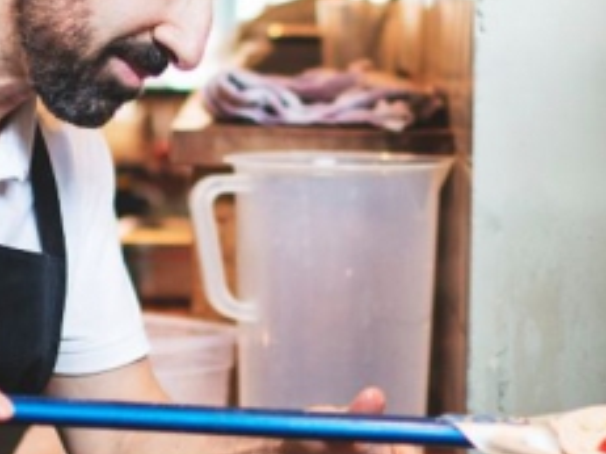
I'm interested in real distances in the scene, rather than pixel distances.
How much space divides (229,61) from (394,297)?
5.03 ft

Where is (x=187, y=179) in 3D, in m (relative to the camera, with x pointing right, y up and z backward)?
(-0.26, 0.11, -4.64)

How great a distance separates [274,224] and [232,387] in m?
0.41

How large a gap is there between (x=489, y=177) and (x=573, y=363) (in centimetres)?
22

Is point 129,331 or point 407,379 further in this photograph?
point 407,379

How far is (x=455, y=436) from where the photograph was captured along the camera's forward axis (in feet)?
4.79

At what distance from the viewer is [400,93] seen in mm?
3004

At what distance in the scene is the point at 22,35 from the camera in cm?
193

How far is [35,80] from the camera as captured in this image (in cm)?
193

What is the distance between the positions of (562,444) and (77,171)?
82 centimetres

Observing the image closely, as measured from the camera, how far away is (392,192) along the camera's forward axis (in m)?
2.41

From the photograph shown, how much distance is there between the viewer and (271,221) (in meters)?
2.43

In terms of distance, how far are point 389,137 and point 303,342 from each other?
449mm

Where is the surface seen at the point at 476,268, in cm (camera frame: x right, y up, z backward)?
(18, -4, -216)

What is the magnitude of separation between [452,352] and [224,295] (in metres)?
0.29

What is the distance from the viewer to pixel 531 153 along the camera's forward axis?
2.13 metres

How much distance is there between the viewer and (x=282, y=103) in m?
2.91

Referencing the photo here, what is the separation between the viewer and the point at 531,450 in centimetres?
145

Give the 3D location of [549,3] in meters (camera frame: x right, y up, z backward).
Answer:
(0.25, 0.23, -2.12)
